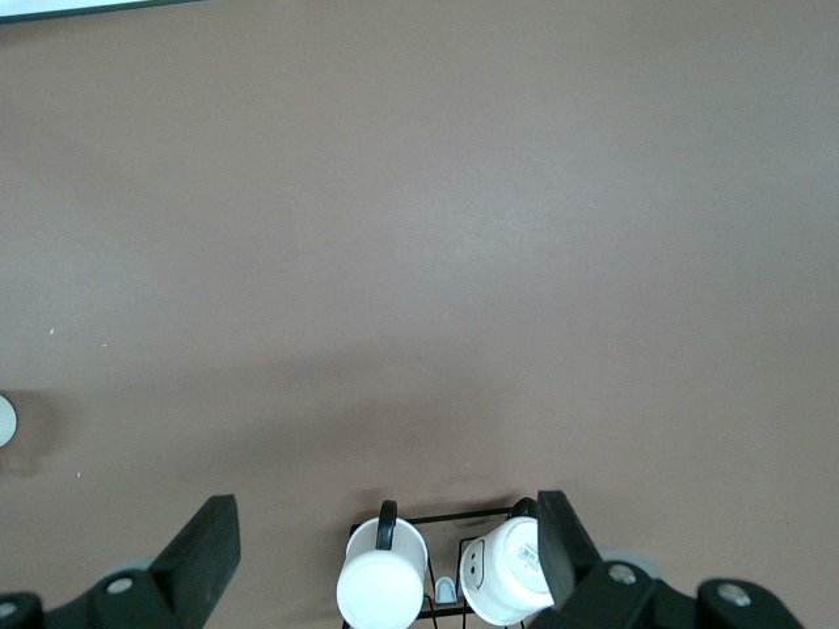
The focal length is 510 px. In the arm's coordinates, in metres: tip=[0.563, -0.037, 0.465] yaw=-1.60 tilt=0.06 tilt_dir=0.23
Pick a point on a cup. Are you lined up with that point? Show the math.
Cup: pixel (383, 573)
Going straight down, the gripper lands at: (416, 342)
Error right in the picture ≈ -0.036 m
Error up in the picture ≈ -0.231 m
Picture right, in the arm's axes = (cos(yaw), sin(yaw)) = (cos(-1.60), sin(-1.60)) = (-0.029, -1.000)
Picture up, in the arm's axes = (-sin(yaw), cos(yaw)) = (1.000, -0.029)
Move = error right × picture right + error up × picture up = -0.036 × (-0.029, -1.000) + (-0.231) × (1.000, -0.029) = (-0.230, 0.043) m
Goal = tip + move = (0.563, -0.037) + (-0.230, 0.043) = (0.333, 0.006) m
Distance to move = √((-0.230)² + 0.043²) = 0.234 m
Lined up (within 0.02 m)? 0.234 ≥ 0.02, so no
